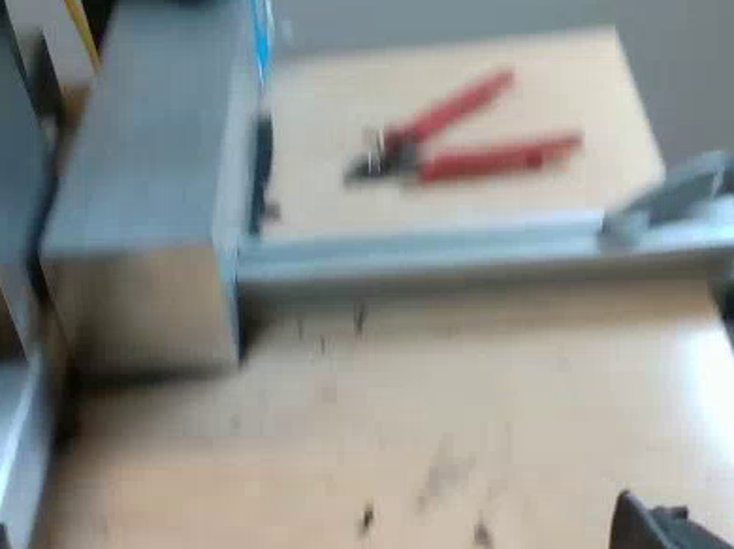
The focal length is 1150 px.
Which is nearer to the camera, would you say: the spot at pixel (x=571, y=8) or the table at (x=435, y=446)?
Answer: table at (x=435, y=446)
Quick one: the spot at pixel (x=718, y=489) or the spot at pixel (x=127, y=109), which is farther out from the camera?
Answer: spot at pixel (x=127, y=109)
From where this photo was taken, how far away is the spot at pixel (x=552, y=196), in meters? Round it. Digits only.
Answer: 0.65
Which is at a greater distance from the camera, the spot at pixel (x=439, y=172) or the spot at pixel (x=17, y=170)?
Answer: spot at pixel (x=439, y=172)
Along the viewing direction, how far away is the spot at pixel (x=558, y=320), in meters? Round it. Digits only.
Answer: 0.57
